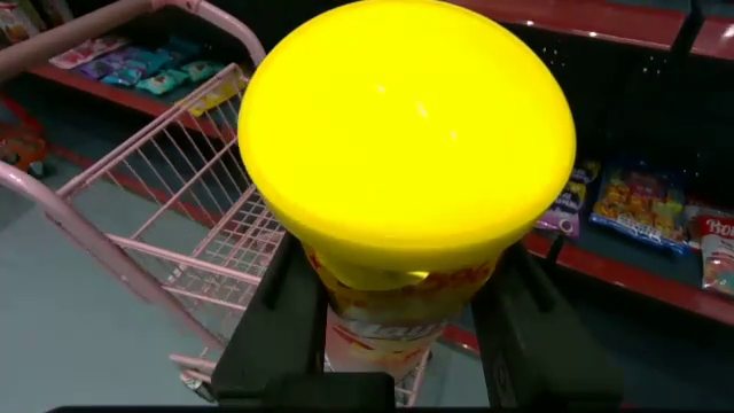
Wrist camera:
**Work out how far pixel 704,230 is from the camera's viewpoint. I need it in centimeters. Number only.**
69.4

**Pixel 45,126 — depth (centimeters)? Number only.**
182.5

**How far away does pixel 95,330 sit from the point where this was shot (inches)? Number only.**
46.2

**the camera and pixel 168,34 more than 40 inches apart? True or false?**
True

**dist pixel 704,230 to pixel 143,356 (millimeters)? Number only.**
1442

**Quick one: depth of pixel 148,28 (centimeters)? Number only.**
129.9

